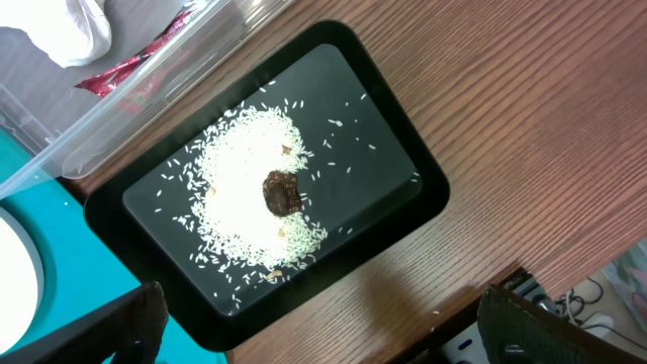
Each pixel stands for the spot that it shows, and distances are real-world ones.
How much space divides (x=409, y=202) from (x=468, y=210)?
0.06 m

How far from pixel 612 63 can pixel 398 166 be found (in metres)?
0.22

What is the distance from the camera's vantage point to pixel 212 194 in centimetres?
31.1

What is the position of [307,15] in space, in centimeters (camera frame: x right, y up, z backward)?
(-1.1, 14.4, -28.5)

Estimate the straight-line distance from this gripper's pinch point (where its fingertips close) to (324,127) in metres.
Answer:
0.22

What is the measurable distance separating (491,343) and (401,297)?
0.27 metres

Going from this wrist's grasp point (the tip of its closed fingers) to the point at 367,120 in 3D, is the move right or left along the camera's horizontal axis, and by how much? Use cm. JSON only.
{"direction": "right", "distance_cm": 4.3}

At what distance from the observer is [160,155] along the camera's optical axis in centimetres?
30.2

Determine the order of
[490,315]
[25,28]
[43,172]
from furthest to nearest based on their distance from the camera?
1. [25,28]
2. [43,172]
3. [490,315]

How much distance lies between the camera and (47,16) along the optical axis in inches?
9.20

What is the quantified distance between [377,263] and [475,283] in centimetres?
10.9

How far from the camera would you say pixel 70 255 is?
319mm

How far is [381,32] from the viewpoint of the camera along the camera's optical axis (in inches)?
11.42

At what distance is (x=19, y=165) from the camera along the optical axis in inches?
11.78

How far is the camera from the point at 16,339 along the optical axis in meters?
0.32

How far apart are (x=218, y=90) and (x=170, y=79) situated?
0.04 meters

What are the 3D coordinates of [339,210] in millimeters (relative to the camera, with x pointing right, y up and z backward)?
(18, -29, -319)

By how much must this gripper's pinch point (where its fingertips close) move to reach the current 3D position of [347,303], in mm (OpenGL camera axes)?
(28, -95, -251)

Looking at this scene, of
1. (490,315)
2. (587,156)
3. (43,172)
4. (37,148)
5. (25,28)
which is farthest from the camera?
(587,156)

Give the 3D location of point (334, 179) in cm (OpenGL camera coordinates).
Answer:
(1.3, 0.1, -31.2)

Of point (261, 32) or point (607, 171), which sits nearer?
point (261, 32)

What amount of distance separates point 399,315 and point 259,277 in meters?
0.16

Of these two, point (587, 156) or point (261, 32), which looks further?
point (587, 156)

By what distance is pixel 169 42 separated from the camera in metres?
0.19

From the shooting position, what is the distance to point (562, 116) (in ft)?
1.02

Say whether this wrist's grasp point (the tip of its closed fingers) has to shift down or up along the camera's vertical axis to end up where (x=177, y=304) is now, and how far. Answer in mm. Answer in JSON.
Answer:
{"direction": "down", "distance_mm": 82}

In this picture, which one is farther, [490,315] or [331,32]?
[331,32]
